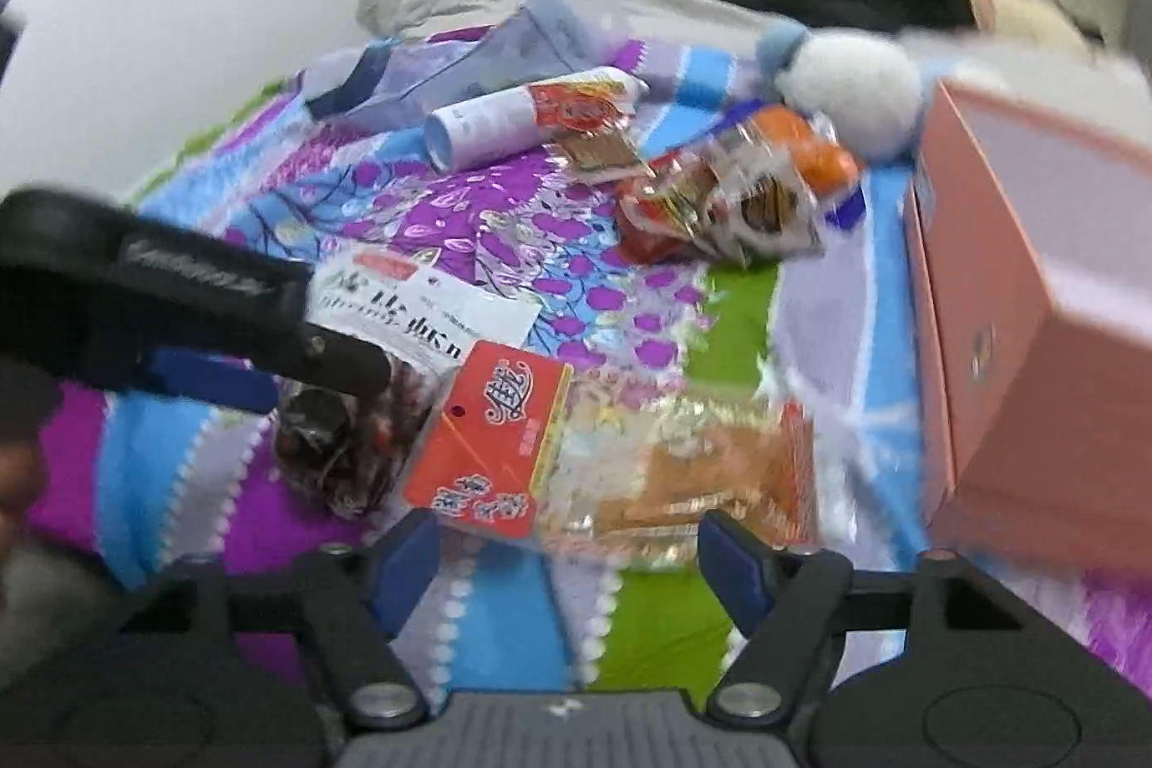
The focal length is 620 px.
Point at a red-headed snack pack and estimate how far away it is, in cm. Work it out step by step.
Location: (556, 457)
Edges: (427, 429), (815, 504)
Span in the image = √((815 - 427)² + (504 - 429)²) = 395 px
Physical span ≈ 15.8 cm
Distance = focal length × physical span / span in the image = 620 × 15.8 / 395 = 24.8 cm
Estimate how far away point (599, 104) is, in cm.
51.5
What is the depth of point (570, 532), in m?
0.224
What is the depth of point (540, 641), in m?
0.207
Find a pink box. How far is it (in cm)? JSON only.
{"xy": [1067, 227], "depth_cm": 36.0}
